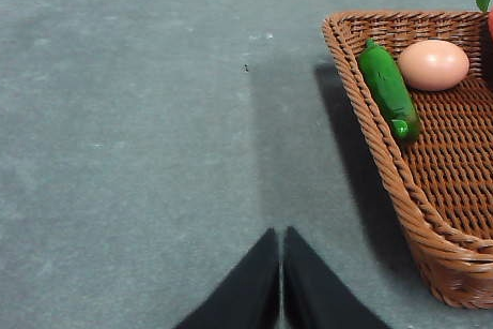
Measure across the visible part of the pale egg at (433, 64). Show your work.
True size ≈ 4.6 cm
Opposite edges: (433, 40), (433, 90)
Size in pixels = 90 - 40 = 50 px
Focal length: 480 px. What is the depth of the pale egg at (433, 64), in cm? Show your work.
Distance from the camera = focal length × true size / size in pixels = 480 × 4.6 / 50 = 44.2 cm
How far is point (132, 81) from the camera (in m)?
0.468
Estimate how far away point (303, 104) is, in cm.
44.0
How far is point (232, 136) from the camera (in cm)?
39.5
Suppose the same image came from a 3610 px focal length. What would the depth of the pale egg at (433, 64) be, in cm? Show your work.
Distance from the camera = focal length × true size / size in pixels = 3610 × 4.6 / 50 = 332.1 cm
